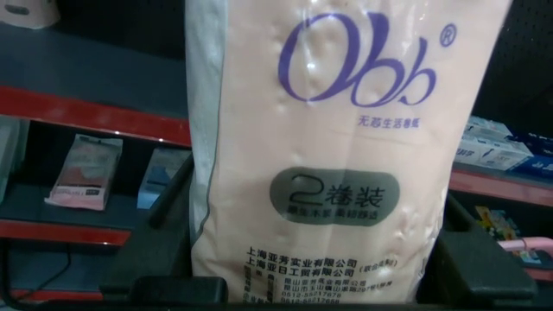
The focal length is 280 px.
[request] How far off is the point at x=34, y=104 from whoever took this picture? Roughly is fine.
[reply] ~14 inches
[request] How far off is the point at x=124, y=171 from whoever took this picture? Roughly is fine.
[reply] ~30 inches
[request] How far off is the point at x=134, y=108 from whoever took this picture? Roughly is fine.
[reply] ~15 inches
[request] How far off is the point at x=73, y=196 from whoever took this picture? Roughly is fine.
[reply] ~26 inches
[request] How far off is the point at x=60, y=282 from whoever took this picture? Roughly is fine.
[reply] ~34 inches
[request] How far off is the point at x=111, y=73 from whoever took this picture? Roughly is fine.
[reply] ~16 inches
